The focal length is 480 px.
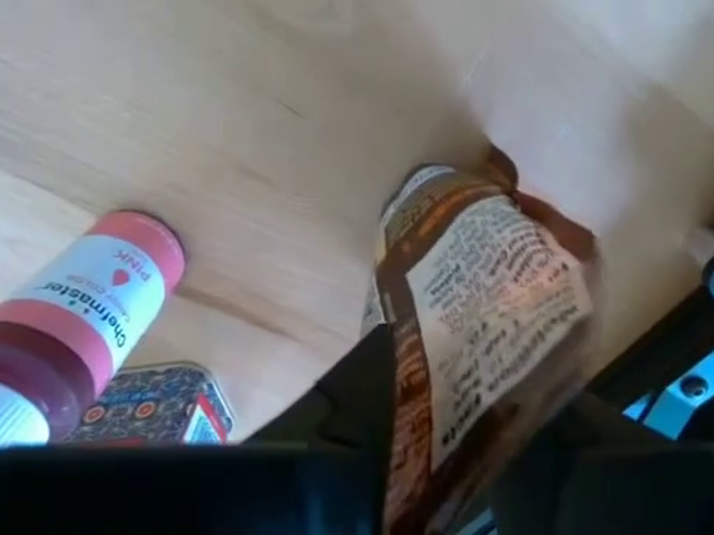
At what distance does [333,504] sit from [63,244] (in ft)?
0.592

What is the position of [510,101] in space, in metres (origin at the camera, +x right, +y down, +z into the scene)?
(0.049, -0.052, 0.149)

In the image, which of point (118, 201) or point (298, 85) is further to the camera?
point (118, 201)

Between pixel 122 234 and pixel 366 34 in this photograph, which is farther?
pixel 122 234

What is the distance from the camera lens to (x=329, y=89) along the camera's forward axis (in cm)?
15.2

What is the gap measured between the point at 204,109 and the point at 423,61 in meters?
0.071

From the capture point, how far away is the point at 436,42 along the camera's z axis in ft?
0.466

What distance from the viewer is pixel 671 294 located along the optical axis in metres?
0.181

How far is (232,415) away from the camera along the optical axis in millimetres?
233

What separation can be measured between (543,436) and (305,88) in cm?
12.5

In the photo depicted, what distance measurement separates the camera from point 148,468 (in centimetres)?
3.5

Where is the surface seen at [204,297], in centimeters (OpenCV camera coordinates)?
(-6.1, 1.2, 19.9)

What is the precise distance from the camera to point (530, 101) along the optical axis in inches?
5.86

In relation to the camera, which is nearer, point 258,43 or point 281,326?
point 258,43

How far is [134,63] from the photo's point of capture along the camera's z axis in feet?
0.501

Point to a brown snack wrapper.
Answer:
[473, 311]

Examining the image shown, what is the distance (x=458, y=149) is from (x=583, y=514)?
0.124m

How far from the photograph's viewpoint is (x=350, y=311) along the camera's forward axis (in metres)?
0.197
